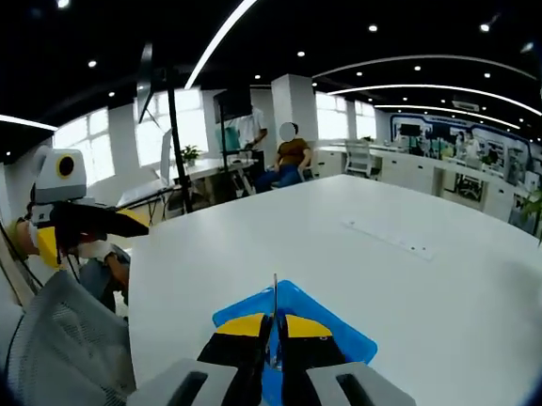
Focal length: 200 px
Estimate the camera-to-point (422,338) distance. Approx. 6.6 inches.
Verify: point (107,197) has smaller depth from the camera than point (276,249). No.
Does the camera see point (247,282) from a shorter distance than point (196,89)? Yes.
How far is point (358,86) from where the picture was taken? Approx. 164.7 inches.
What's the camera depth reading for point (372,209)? Approx. 24.9 inches.
